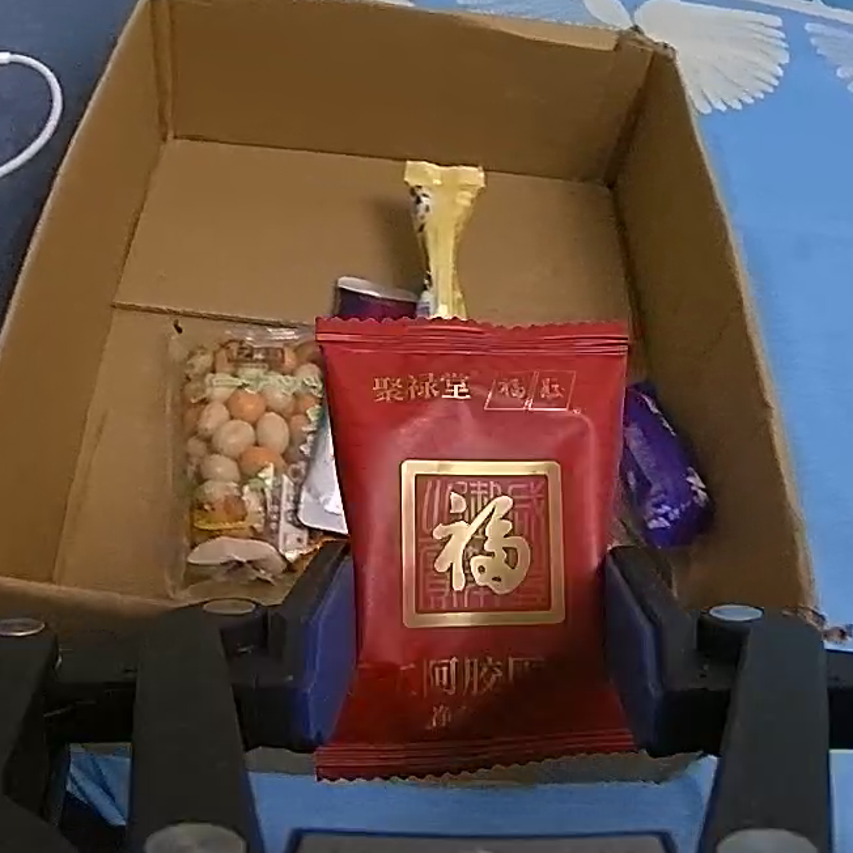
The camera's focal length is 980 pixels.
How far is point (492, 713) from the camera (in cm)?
14.4
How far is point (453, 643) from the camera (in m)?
0.144
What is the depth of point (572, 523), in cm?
15.2
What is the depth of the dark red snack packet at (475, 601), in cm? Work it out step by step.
Physical span ≈ 7.2 cm
Edge pixels: (474, 766), (477, 323)
Apparent span = √((477 − 474)² + (766 − 323)²) = 443 px
Depth = focal length × physical span / apparent span = 980 × 7.2 / 443 = 15.9 cm
